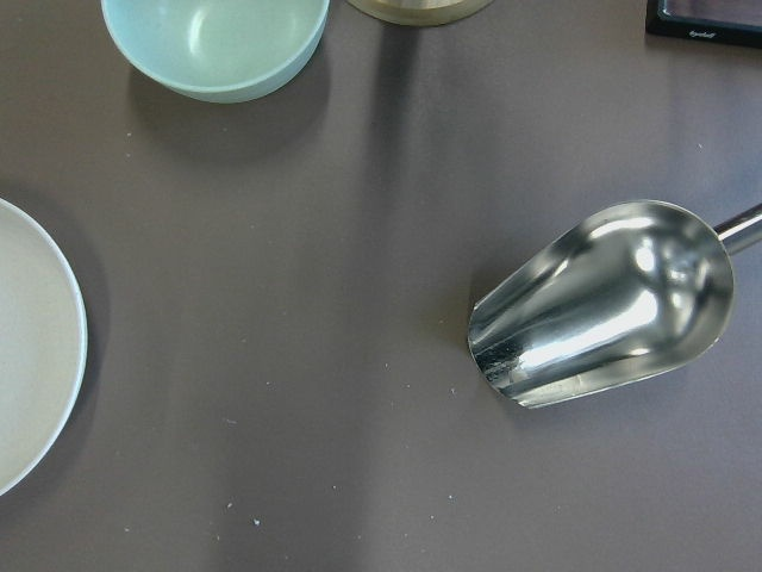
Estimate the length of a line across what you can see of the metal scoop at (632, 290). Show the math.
True size ≈ 14.9 cm
Opposite edges: (468, 338), (730, 263)
Apparent size = sqrt((730 - 468)^2 + (338 - 263)^2) = 273 px
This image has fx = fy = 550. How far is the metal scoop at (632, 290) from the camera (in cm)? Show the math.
Depth = focal length * true size / apparent size = 550 * 14.9 / 273 = 30.0 cm
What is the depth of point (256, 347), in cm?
34.5
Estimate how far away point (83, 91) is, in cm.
36.9
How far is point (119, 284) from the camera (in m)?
0.35
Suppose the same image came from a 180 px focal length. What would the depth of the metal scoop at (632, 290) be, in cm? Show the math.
Depth = focal length * true size / apparent size = 180 * 14.9 / 273 = 9.8 cm
